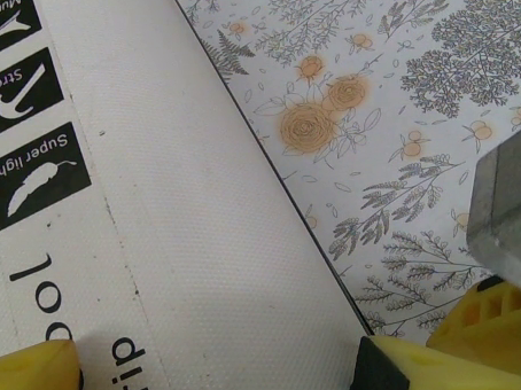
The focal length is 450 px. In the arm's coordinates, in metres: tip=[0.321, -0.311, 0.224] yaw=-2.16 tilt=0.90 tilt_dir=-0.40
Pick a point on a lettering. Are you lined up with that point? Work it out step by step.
Lettering: pixel (126, 380)
Spot straight below the gripper: (238, 368)
Offset right in the image ≈ -0.028 m
Offset up in the image ≈ -0.003 m
Image right, in the arm's axes = (cos(yaw), sin(yaw)) = (cos(-2.16), sin(-2.16)) = (-0.556, -0.831)
Image up, in the arm's axes = (-sin(yaw), cos(yaw)) = (0.831, -0.556)
Move = offset right · image right + offset up · image up = -0.028 · (-0.556, -0.831) + (-0.003) · (0.831, -0.556) = (0.013, 0.025) m
Target = tip + move = (0.321, -0.311) + (0.013, 0.025) = (0.334, -0.286) m
Length of the move = √(0.013² + 0.025²) = 0.028 m
Lined up (within 0.02 m)? 0.028 ≥ 0.02, so no
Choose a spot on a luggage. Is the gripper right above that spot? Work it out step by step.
Luggage: pixel (220, 221)
Spot straight below the gripper: (238, 368)
Offset right in the image ≈ -0.003 m
Offset up in the image ≈ 0.039 m
Image right, in the arm's axes = (cos(yaw), sin(yaw)) = (cos(-2.16), sin(-2.16)) = (-0.556, -0.831)
Image up, in the arm's axes = (-sin(yaw), cos(yaw)) = (0.831, -0.556)
Move = offset right · image right + offset up · image up = -0.003 · (-0.556, -0.831) + 0.039 · (0.831, -0.556) = (0.034, -0.019) m
Target = tip + move = (0.321, -0.311) + (0.034, -0.019) = (0.355, -0.330) m
Length of the move = √(0.034² + (-0.019)²) = 0.039 m
Lined up (within 0.02 m)? 0.039 ≥ 0.02, so no
